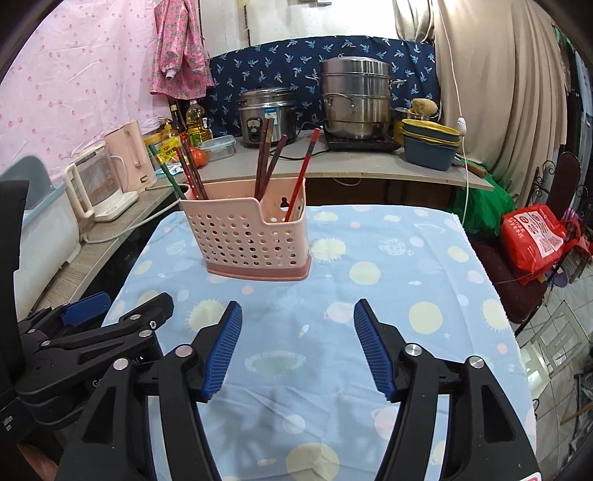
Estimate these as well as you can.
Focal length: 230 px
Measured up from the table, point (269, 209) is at 9.5 cm.
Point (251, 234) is 8.7 cm above the table.
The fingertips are 15.8 cm off the table.
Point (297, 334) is 0.0 cm above the table.
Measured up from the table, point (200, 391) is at 19.9 cm.
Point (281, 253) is 5.2 cm above the table.
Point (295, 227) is 9.6 cm above the table.
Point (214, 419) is 0.0 cm above the table.
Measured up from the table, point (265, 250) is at 5.7 cm.
